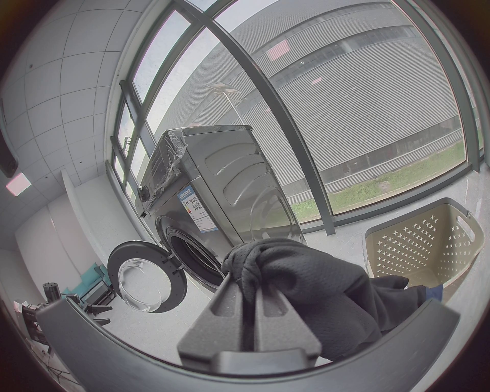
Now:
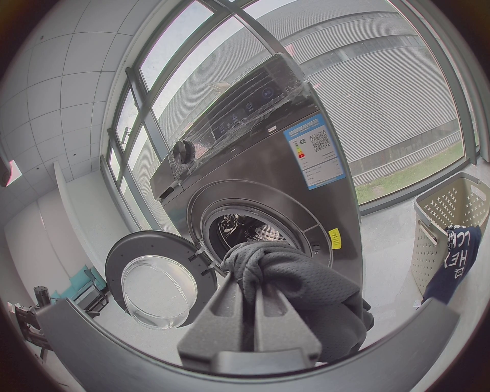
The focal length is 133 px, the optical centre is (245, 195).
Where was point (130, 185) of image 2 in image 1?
[134, 190]
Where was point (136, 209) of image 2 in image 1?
hidden
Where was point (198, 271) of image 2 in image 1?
[170, 271]
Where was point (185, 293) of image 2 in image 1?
[160, 286]
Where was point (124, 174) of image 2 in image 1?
[128, 179]
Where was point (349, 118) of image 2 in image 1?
[323, 125]
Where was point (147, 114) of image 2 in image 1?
[142, 127]
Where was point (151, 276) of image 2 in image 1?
[137, 273]
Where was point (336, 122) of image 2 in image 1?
[309, 131]
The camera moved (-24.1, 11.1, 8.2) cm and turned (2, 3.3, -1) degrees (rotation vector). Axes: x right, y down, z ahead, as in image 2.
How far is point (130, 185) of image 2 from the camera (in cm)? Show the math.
Match in image 1: (134, 190)
Lens distortion: too large to triangulate
Depth by eye: about 214.0 cm
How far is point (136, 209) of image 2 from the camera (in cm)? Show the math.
Match in image 1: hidden, so can't triangulate
Depth by eye: about 252.8 cm
